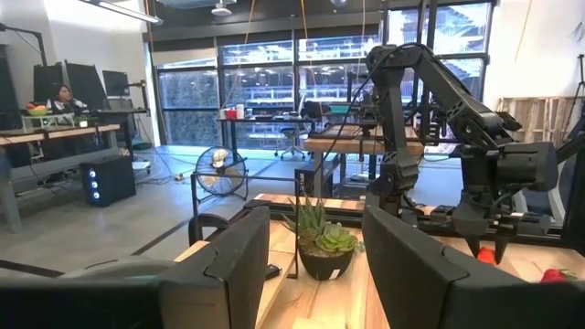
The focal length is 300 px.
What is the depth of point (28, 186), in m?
3.048
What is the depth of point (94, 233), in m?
2.548
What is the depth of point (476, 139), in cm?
49.6
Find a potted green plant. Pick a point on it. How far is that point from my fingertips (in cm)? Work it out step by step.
Where the fingertips would meet: at (321, 219), depth ~ 11.0 cm
Potted green plant: at (327, 243), depth ~ 50.8 cm
Ahead = object depth - fingertip depth = 50.8 - 11.0 = 39.8 cm
Right of the fingertips ~ 4.7 cm
Down from the fingertips ~ 11.1 cm
Total distance = sqrt(ahead**2 + right**2 + down**2) = sqrt(39.8**2 + 4.7**2 + 11.1**2) = 41.6 cm
